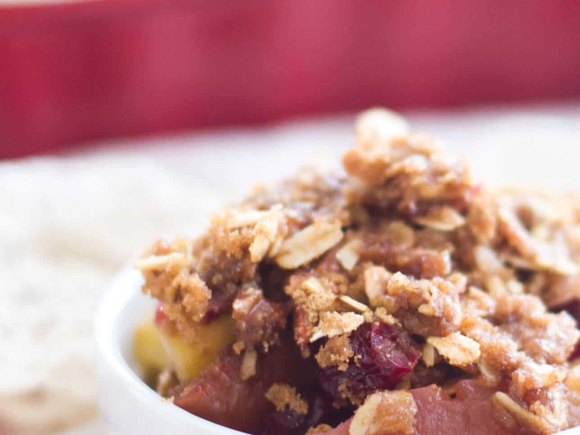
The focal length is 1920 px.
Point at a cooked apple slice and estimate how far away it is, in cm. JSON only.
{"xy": [427, 421], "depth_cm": 27.8}
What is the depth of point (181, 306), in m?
0.288
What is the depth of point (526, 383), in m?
0.278
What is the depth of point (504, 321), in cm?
29.4
